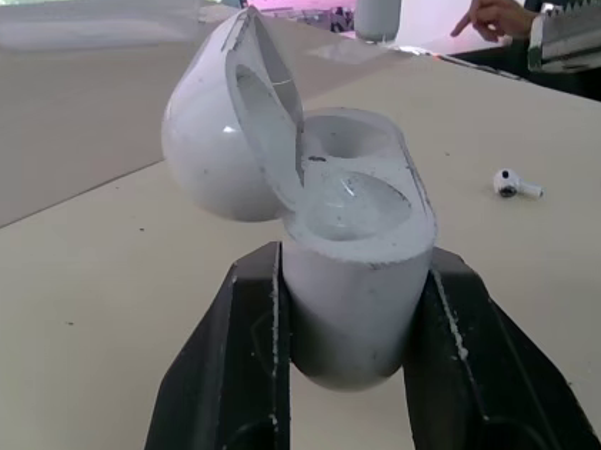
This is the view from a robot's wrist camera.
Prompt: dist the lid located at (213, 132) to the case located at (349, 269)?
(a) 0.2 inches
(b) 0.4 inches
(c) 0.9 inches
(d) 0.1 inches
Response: c

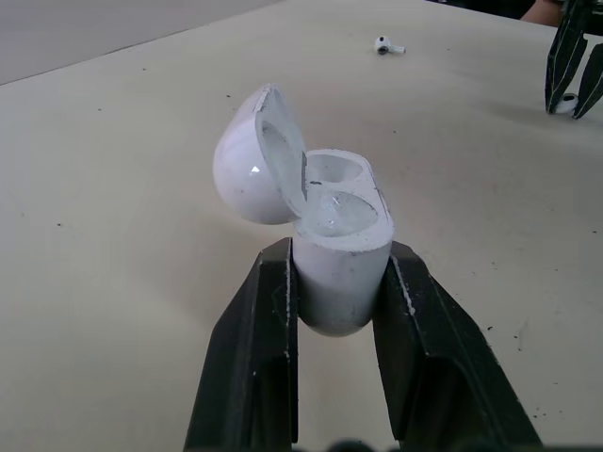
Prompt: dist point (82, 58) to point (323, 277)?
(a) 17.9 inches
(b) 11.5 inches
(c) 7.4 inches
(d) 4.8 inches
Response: b

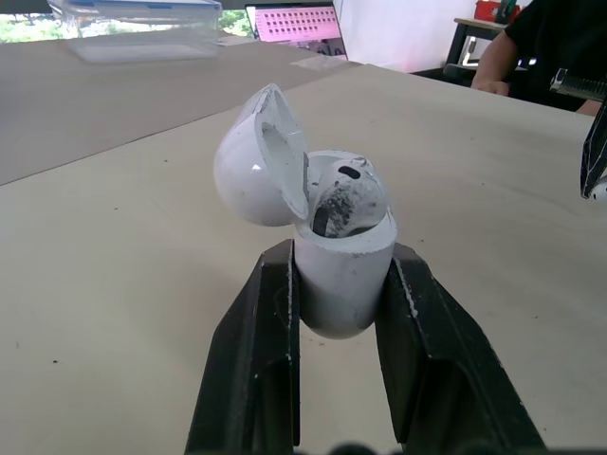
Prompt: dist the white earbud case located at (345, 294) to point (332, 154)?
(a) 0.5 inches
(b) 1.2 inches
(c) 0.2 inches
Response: b

